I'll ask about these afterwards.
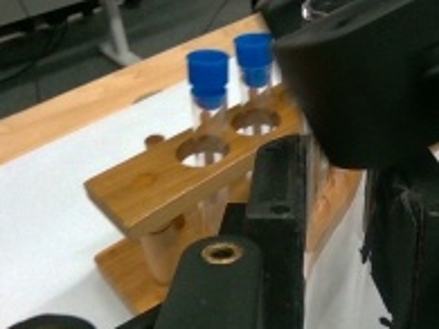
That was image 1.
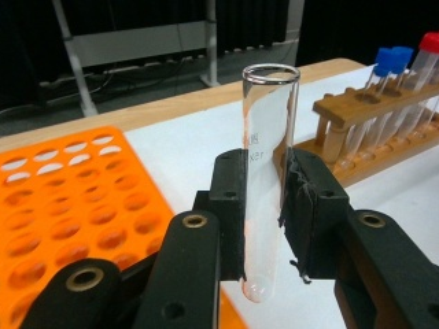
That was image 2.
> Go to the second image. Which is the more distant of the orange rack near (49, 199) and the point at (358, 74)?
the point at (358, 74)
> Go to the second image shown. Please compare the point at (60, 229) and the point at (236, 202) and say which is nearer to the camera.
the point at (236, 202)
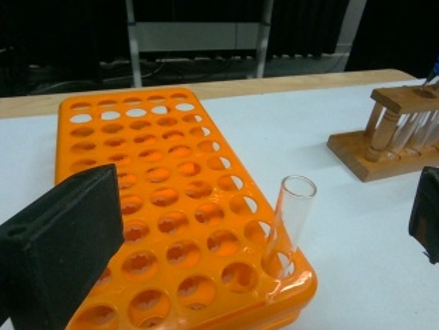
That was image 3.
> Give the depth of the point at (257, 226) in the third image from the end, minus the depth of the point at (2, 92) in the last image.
-1.212 m
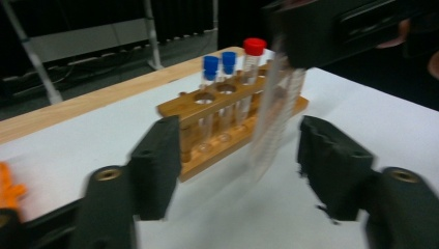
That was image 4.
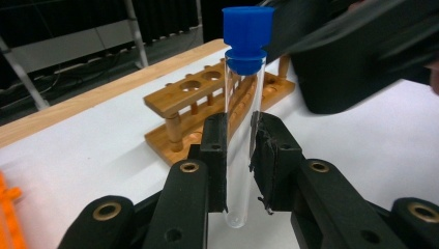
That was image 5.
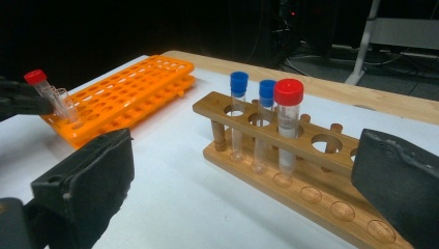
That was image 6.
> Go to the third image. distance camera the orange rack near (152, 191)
0.195 m
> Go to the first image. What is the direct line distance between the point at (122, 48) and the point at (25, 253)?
1.637 m
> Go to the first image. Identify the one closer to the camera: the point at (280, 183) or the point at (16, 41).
the point at (280, 183)
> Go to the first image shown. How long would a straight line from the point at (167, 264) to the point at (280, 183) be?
0.146 m
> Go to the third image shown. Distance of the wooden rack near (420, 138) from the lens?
0.303 m
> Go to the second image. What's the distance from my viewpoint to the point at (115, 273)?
0.062 m
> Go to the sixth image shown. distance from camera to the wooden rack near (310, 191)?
0.223 m
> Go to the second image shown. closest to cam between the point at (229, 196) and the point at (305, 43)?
the point at (229, 196)
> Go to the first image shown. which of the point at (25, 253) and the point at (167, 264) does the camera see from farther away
the point at (25, 253)
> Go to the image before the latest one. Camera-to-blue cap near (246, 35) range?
0.061 m
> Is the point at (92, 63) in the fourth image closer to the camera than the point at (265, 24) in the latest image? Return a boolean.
false
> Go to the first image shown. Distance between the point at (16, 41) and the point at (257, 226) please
2.260 m
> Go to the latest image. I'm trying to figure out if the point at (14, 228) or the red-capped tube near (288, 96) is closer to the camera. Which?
the point at (14, 228)
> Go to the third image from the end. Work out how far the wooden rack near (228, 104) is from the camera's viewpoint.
0.234 m
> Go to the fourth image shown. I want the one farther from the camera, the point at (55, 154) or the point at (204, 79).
the point at (55, 154)
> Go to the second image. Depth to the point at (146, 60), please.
2.141 m
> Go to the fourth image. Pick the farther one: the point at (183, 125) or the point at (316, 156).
the point at (183, 125)
